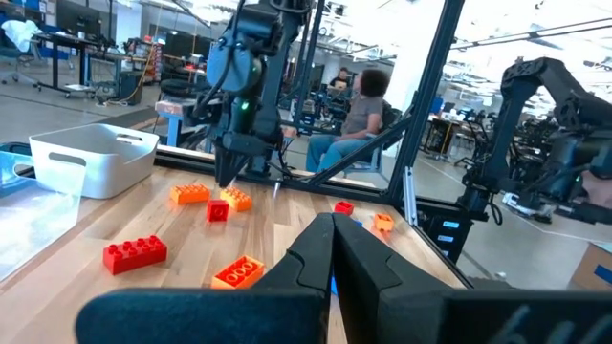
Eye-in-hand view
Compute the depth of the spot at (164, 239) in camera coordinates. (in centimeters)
about 44.9cm
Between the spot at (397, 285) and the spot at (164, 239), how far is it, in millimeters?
about 455mm
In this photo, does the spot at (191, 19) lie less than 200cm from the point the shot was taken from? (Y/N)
N
